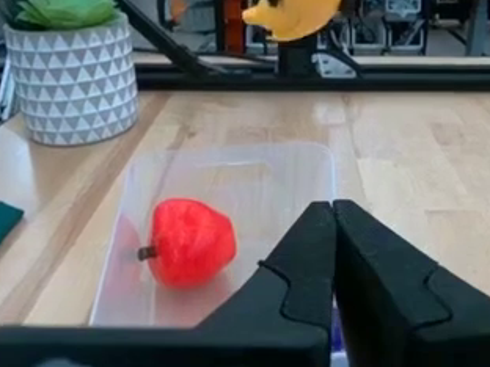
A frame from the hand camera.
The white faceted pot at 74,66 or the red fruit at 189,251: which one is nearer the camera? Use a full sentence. In the comparison between the white faceted pot at 74,66 and the red fruit at 189,251, the closer to the camera is the red fruit.
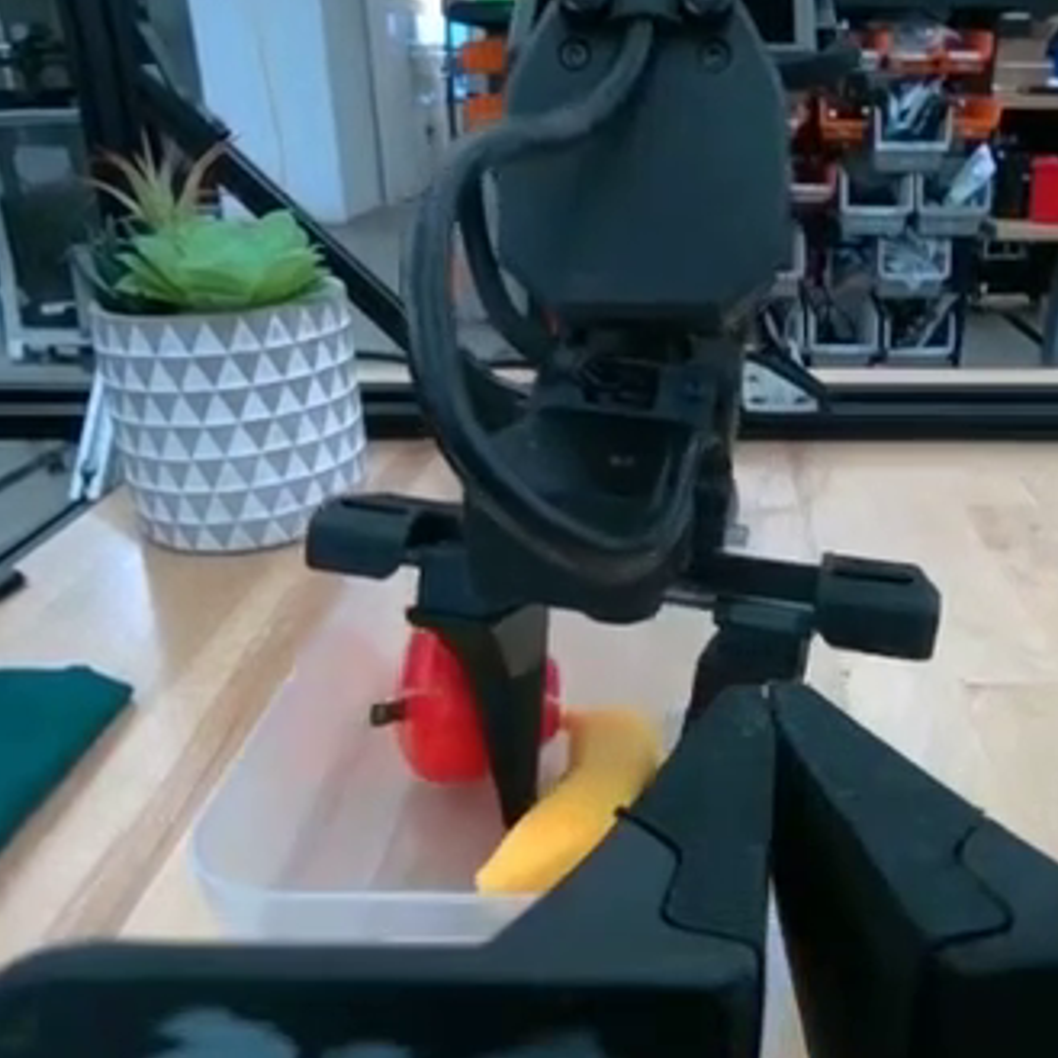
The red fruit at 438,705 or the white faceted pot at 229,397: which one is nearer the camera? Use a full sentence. In the comparison between the red fruit at 438,705 and the white faceted pot at 229,397, the closer to the camera is the red fruit.
